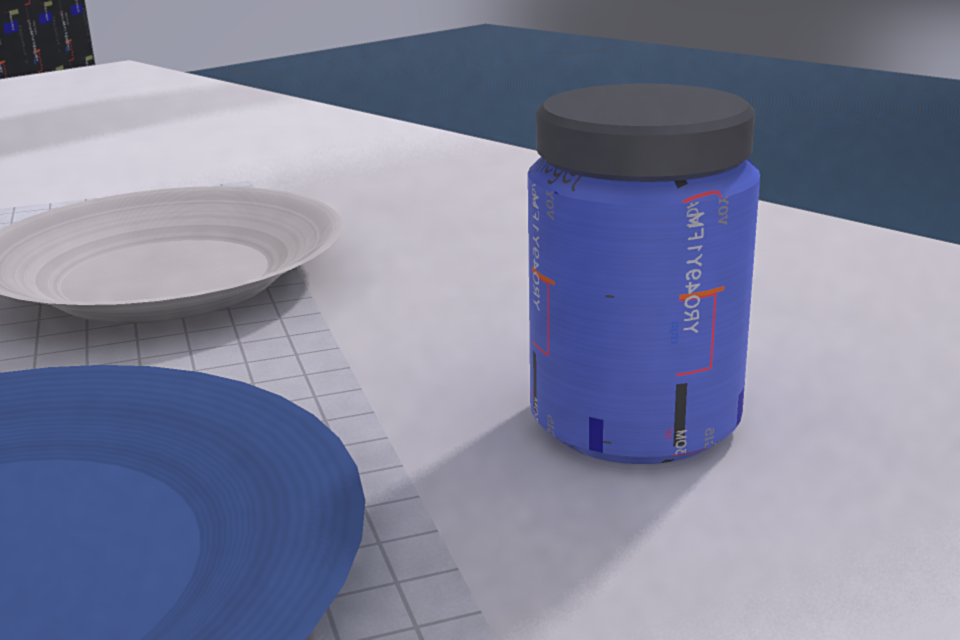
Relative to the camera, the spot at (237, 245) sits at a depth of 50.9 cm.
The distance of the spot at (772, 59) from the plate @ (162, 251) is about 498.6 cm.
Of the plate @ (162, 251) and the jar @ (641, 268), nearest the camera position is the jar.
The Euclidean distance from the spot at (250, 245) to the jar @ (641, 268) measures 26.1 cm.
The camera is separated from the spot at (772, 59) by 510.2 cm.
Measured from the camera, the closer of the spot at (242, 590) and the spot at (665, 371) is the spot at (242, 590).
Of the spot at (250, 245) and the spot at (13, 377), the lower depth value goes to the spot at (13, 377).
